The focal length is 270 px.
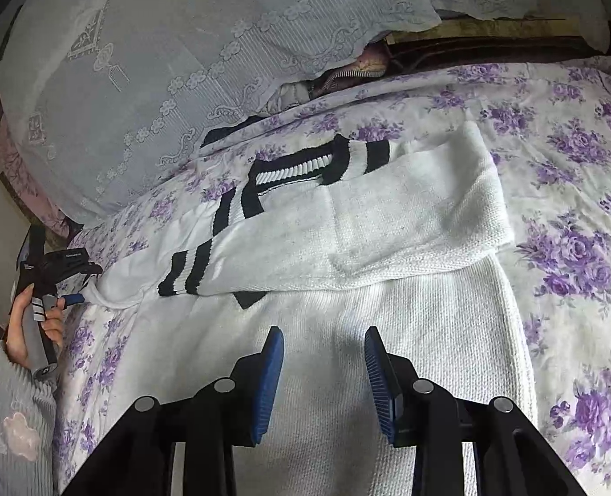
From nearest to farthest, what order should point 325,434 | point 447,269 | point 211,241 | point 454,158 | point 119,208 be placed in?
point 325,434 < point 447,269 < point 454,158 < point 211,241 < point 119,208

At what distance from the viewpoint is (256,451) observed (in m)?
0.107

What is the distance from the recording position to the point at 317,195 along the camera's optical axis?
238 millimetres

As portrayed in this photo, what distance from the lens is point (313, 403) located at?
0.119 meters

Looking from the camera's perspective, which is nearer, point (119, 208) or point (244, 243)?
point (244, 243)

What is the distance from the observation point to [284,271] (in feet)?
0.614

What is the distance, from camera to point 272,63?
17.53 inches

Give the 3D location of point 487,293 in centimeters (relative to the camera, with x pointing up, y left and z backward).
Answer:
(-2.2, -9.3, -11.6)

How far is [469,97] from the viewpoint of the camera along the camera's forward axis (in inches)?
9.21

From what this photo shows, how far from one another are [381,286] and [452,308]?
4.4cm

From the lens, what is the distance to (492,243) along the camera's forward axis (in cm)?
12.8

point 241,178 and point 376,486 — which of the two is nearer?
point 376,486

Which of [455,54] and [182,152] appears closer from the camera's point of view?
[455,54]

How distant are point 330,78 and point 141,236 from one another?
0.451m

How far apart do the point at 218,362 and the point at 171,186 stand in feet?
1.514

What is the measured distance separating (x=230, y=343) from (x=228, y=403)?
4.05 inches

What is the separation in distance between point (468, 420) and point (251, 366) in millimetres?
74

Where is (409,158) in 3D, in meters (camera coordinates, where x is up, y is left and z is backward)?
(0.081, -0.090, -0.222)

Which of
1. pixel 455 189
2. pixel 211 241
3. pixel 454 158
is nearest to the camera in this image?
pixel 455 189

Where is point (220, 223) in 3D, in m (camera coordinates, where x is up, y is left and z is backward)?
(0.030, 0.101, -0.316)

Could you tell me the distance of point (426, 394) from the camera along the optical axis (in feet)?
0.212

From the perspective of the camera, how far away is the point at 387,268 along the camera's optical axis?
15.2 centimetres

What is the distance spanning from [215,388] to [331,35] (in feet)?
1.699
